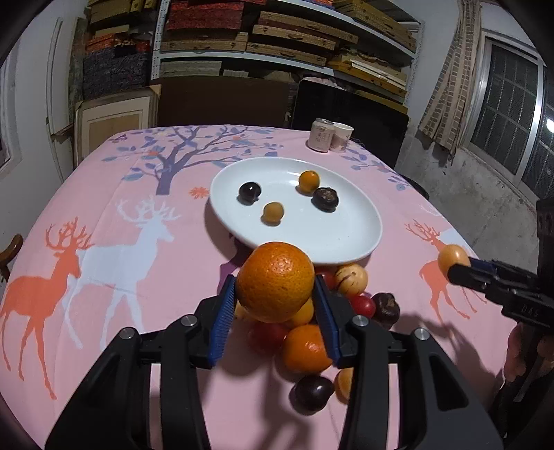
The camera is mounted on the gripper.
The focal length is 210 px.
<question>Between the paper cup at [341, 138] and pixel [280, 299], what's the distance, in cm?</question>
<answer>59.4 centimeters</answer>
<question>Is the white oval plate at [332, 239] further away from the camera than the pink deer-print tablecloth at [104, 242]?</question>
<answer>Yes</answer>
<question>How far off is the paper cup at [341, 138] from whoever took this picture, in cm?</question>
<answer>57.0 centimeters</answer>
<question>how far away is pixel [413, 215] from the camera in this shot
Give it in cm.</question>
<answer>40.1 centimeters</answer>
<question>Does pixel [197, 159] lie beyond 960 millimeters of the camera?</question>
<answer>No</answer>
